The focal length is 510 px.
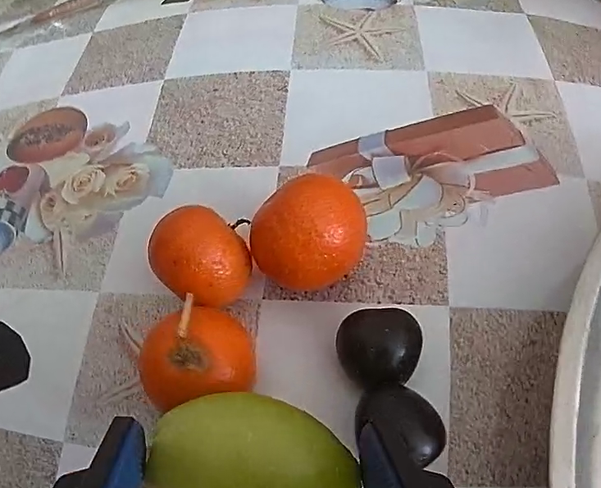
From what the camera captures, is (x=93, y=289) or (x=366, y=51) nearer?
(x=93, y=289)

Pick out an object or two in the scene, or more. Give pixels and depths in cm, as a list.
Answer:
- checked tablecloth (234,122): 22.4 cm
- green mango (251,467): 10.2 cm

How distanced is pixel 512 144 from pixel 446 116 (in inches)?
1.25

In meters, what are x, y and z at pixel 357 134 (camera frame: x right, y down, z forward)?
(0.025, -0.047, 0.211)

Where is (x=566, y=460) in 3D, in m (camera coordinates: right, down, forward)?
(0.070, 0.052, 0.107)

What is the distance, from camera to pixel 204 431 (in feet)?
0.347

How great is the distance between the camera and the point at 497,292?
16.8 cm

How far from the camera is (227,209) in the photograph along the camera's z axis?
198 millimetres

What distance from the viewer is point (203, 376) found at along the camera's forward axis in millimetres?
135

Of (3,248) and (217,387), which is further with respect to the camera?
(3,248)

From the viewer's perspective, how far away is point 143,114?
0.777 feet

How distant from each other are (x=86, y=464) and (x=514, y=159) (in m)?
0.203

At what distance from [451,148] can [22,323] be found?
0.192 metres

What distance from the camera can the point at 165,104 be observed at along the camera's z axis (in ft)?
0.780

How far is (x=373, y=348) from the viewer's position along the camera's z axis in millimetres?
145

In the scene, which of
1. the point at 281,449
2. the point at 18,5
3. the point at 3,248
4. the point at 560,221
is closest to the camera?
the point at 281,449

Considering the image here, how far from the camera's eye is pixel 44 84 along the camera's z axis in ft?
0.875

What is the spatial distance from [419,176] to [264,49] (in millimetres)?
111
